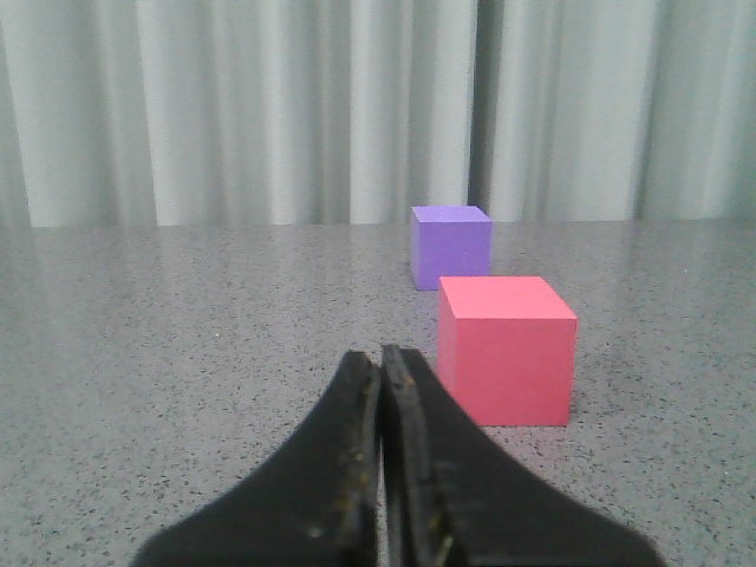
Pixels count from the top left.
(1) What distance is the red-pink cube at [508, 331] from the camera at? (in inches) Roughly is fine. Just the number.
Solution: 11
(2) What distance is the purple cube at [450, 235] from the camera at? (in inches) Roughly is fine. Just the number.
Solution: 19
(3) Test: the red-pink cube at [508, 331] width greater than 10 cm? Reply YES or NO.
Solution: NO
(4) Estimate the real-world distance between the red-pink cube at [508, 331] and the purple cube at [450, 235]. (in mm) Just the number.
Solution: 201
